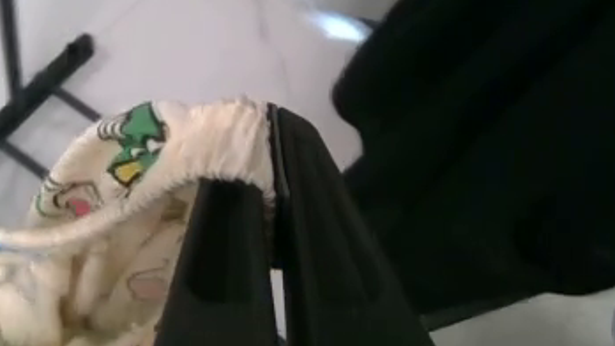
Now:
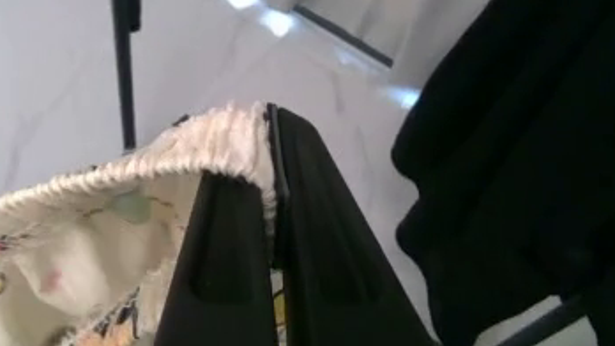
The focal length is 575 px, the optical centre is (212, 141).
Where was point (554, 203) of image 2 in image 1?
[584, 185]
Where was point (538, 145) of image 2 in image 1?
[566, 104]
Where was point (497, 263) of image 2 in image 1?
[477, 245]
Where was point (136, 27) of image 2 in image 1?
out of view
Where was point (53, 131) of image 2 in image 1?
out of view
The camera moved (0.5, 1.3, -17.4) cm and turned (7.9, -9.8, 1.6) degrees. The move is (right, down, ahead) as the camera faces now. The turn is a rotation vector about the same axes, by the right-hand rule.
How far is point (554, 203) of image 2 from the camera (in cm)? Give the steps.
Same point in image 1: (584, 185)
Lens distortion: small
Corrected for the turn = (584, 185) rotated by (-7.9, 9.8, -1.6) degrees = (756, 265)
Disparity in x = 756 - 554 = 202 px
Pixels from centre = 756 - 212 = 544 px
Depth = (focal length * move right - pixels from centre * move ahead) / disparity = (575 * 0.5 - 544 * (-17.4)) / 202 = (287.5 - (-9465.6)) / 202 = 9753.1 / 202 = 48.3 cm
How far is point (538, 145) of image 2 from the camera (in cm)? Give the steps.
Same point in image 1: (566, 104)
Lens distortion: small
Corrected for the turn = (566, 104) rotated by (-7.9, 9.8, -1.6) degrees = (719, 171)
Disparity in x = 719 - 538 = 181 px
Pixels from centre = 719 - 212 = 507 px
Depth = (focal length * move right - pixels from centre * move ahead) / disparity = (575 * 0.5 - 507 * (-17.4)) / 181 = (287.5 - (-8821.8)) / 181 = 9109.3 / 181 = 50.3 cm
